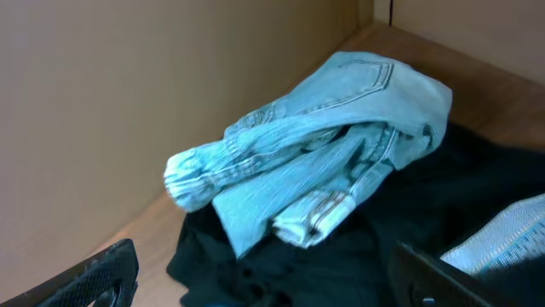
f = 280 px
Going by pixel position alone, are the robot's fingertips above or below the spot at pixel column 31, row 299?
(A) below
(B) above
(B)
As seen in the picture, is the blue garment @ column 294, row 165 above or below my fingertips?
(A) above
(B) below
(A)
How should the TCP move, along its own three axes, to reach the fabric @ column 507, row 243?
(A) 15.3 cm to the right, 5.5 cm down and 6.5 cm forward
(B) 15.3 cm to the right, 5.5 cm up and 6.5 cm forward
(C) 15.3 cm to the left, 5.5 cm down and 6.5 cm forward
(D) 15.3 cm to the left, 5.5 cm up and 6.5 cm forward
(A)
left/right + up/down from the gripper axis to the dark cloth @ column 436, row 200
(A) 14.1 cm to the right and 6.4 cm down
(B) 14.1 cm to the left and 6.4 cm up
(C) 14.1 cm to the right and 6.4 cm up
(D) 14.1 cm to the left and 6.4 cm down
(A)
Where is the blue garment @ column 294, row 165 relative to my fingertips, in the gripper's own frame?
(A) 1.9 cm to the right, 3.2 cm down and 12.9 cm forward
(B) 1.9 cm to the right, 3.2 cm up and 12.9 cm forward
(A)
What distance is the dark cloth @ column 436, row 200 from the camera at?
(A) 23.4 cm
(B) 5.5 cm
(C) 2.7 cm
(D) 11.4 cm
(A)
